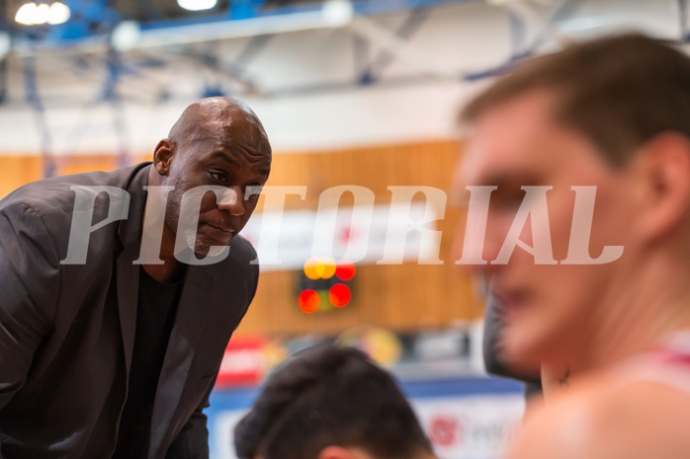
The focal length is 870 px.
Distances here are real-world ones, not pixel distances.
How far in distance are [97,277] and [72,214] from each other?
0.18 meters

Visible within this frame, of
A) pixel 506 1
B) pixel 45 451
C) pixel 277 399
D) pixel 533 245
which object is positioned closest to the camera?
pixel 533 245

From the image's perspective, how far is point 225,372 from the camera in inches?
388

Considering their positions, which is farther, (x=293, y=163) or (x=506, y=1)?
(x=293, y=163)

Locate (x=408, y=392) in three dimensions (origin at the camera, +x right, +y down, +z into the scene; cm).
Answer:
(44, 114, 606)

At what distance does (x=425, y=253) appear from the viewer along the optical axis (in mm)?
11148

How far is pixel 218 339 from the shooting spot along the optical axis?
2.66 m

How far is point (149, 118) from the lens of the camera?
12039 millimetres

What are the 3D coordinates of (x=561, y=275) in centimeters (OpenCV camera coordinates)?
(16, 4, 66)

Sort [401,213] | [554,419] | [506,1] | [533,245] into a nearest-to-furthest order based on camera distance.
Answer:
[554,419]
[533,245]
[506,1]
[401,213]

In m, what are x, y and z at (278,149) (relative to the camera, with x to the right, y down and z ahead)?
(-0.90, -1.08, 11.78)

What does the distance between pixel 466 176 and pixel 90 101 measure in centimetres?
1154

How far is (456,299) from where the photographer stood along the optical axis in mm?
11094

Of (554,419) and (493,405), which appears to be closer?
(554,419)

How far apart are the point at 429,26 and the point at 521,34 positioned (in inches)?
50.5

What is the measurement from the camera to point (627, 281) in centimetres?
66

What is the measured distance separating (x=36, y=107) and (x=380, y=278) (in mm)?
4951

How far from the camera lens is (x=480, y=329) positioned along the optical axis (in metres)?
10.4

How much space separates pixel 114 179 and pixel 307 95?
31.1ft

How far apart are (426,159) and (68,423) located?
9.40m

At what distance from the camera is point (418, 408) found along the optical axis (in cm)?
601

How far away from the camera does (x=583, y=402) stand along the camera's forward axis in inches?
21.9

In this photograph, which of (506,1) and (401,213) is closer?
(506,1)
